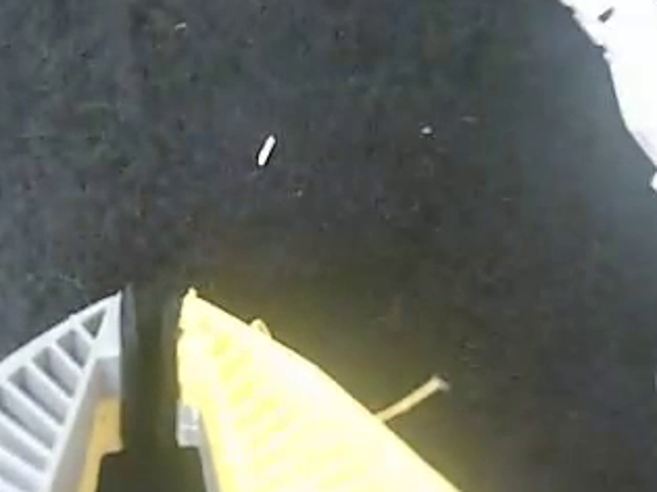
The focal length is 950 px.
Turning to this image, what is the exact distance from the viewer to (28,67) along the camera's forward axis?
124mm

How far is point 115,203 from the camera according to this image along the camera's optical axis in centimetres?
12.8

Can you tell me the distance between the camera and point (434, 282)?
13.8cm

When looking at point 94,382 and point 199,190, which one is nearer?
point 94,382

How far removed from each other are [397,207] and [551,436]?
4.0 cm

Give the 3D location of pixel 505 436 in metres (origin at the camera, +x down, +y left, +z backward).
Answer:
(0.027, -0.025, -0.141)

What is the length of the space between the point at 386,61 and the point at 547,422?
5.7cm

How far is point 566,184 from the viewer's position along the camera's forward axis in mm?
142

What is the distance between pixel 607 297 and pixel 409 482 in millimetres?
60

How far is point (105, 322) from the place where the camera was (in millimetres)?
114

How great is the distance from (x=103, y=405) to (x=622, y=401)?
77 millimetres

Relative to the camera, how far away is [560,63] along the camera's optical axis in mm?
141

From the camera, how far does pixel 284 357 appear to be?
0.373ft

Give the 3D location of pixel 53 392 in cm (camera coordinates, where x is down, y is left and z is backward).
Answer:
(1.6, 3.0, -10.3)

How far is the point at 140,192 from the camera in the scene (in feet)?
0.421

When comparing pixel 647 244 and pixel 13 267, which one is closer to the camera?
pixel 13 267

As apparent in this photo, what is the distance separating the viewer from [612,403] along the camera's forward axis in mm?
144

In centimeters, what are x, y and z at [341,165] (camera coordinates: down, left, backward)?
(-1.1, -0.2, -13.4)

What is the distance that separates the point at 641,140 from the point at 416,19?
0.123ft

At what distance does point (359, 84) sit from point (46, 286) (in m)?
0.052
